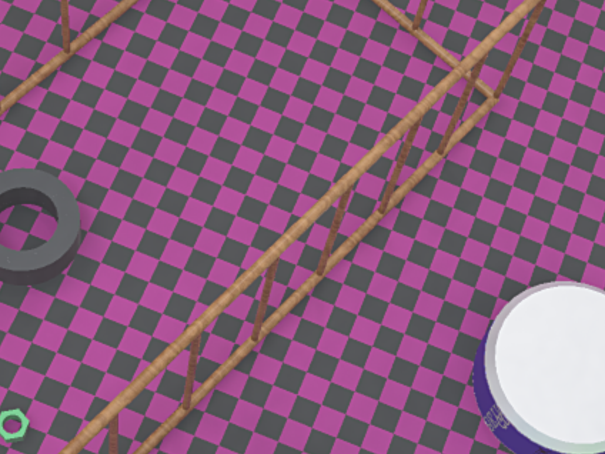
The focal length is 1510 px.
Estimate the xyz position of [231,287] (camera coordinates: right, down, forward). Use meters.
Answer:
(-0.028, 0.024, 0.600)

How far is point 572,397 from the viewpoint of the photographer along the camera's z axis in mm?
685

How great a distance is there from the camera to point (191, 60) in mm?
772

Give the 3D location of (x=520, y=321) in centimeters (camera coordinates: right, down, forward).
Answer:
(10.1, 4.4, 69.7)

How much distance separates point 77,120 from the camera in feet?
2.465

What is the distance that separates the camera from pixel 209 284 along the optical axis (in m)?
0.725

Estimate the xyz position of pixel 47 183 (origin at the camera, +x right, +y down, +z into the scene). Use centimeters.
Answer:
(-11.9, -2.0, 71.6)

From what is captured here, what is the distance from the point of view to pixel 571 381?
27.10 inches

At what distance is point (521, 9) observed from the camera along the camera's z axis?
0.668 metres

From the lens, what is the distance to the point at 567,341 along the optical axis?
0.696 m

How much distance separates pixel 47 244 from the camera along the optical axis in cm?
70.3

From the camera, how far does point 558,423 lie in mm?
680
